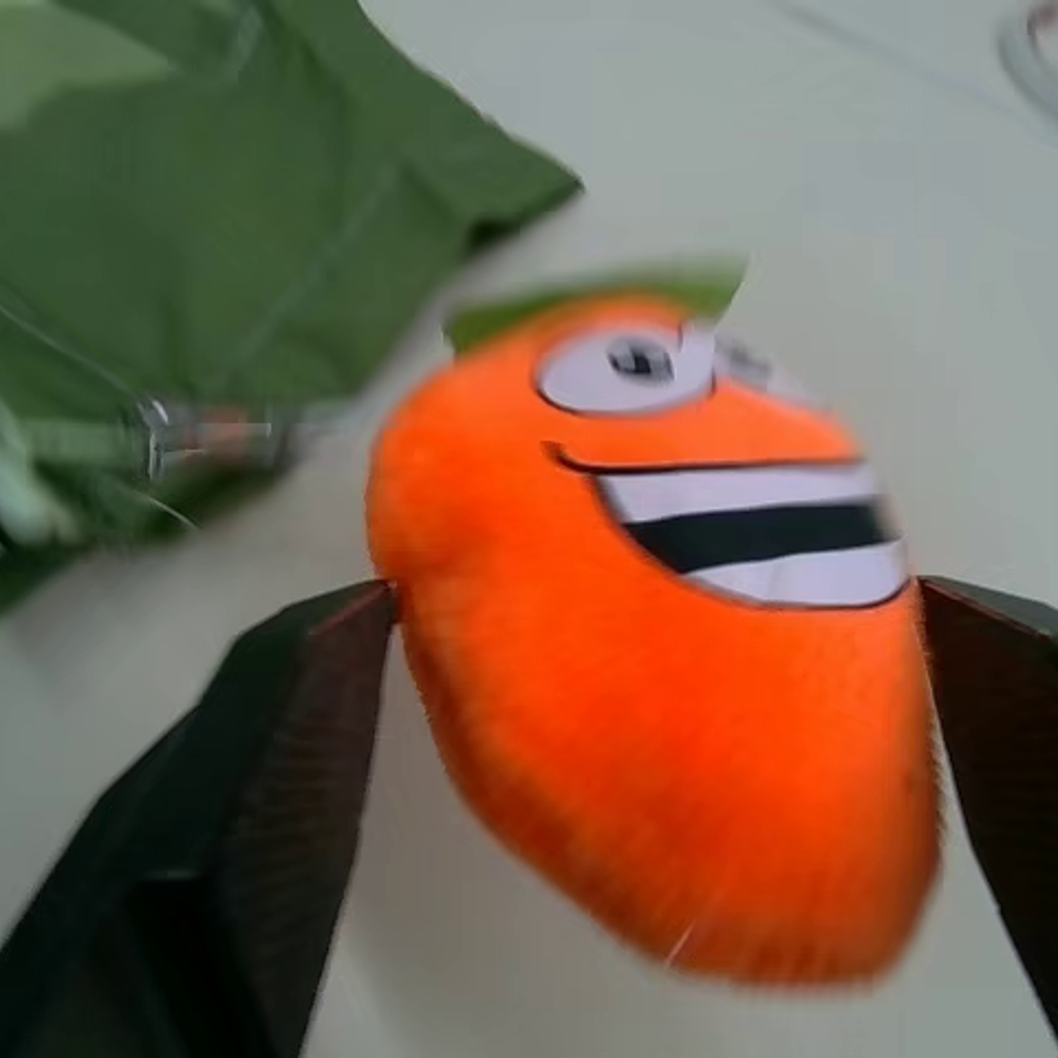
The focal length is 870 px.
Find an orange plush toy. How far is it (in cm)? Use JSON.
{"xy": [657, 664], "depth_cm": 8.4}
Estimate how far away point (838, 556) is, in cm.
9.5
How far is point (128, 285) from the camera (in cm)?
18.4
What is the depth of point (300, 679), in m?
0.072
